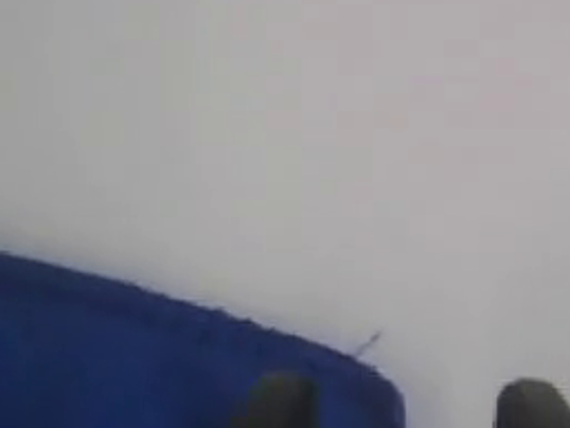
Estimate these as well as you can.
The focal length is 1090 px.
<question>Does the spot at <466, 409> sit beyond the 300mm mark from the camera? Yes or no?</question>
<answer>no</answer>
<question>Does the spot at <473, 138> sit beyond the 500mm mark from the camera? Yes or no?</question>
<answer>no</answer>
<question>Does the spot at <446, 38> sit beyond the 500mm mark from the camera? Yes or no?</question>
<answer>no</answer>
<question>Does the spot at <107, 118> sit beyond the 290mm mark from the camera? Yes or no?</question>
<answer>no</answer>
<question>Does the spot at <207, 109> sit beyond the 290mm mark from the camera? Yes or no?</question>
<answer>no</answer>
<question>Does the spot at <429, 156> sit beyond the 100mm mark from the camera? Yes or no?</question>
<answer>yes</answer>
